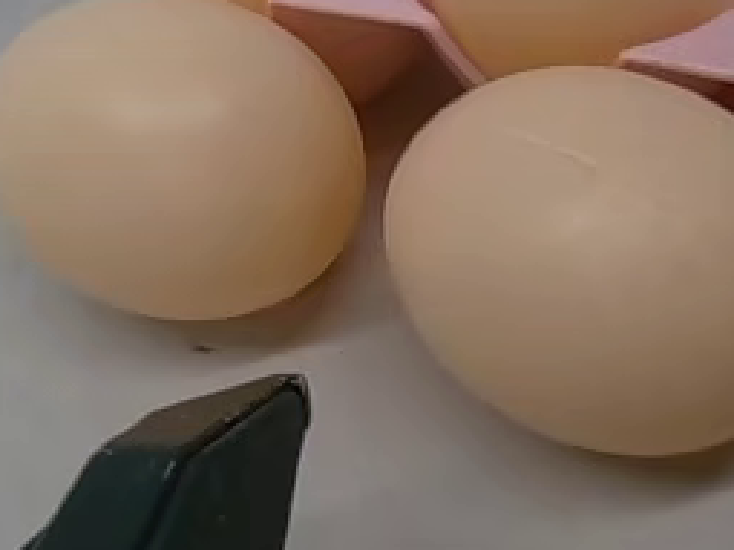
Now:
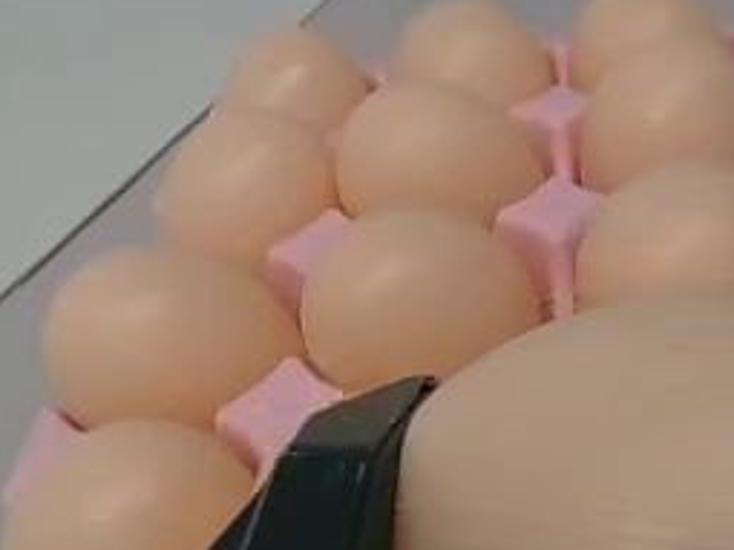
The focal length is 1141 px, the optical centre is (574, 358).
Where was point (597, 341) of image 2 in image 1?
moved
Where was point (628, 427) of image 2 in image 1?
moved
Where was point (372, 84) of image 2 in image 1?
out of view
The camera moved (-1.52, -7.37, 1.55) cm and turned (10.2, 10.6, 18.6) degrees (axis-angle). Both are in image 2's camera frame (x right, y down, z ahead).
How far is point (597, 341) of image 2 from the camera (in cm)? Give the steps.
In image 1: it moved, so can't triangulate
Depth: about 8.2 cm
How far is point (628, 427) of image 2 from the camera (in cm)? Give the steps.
In image 1: it moved, so can't triangulate
Depth: about 7.4 cm
